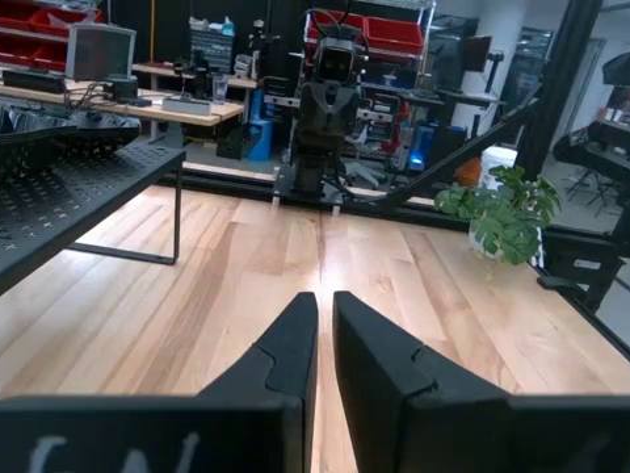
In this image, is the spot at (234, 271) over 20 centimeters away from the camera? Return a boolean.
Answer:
True
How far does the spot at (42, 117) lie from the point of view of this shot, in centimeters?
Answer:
Estimated at 34.0 centimeters.
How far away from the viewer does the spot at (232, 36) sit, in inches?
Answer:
About 178.9 inches from the camera.
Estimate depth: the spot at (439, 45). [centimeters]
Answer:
About 434.4 centimeters from the camera.
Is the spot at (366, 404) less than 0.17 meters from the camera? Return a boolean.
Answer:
True
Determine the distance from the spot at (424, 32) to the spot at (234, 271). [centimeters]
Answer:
Best guess: 467.8 centimeters.
